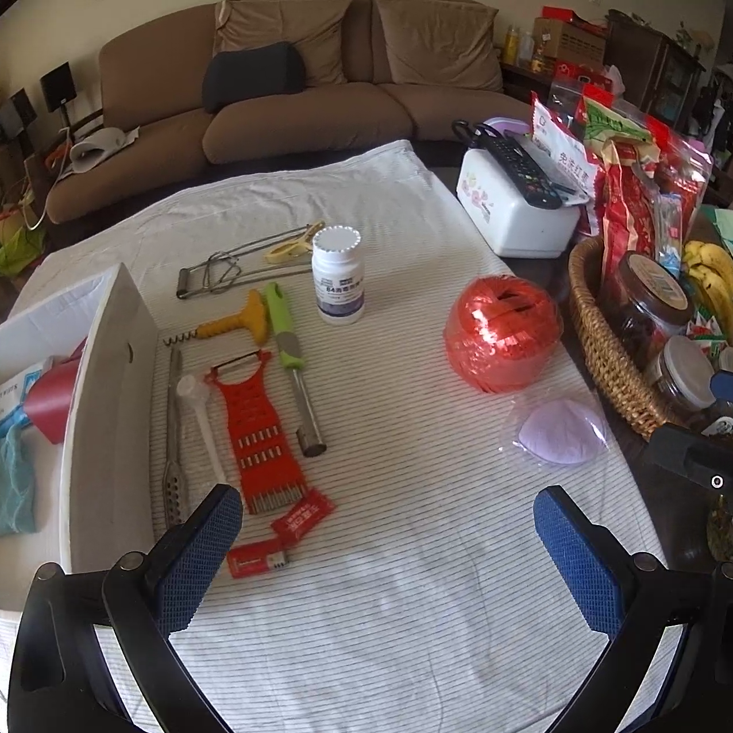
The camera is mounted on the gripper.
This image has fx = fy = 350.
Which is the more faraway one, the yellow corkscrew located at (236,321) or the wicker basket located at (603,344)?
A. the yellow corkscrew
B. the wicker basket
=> A.
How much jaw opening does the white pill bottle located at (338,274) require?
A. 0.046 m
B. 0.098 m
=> A.
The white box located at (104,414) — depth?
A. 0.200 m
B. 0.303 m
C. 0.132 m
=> A.
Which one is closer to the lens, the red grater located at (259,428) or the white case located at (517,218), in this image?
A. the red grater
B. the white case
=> A.
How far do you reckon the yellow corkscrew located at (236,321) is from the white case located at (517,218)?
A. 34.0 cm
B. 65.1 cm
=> A.
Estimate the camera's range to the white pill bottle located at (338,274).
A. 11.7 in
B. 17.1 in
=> A.
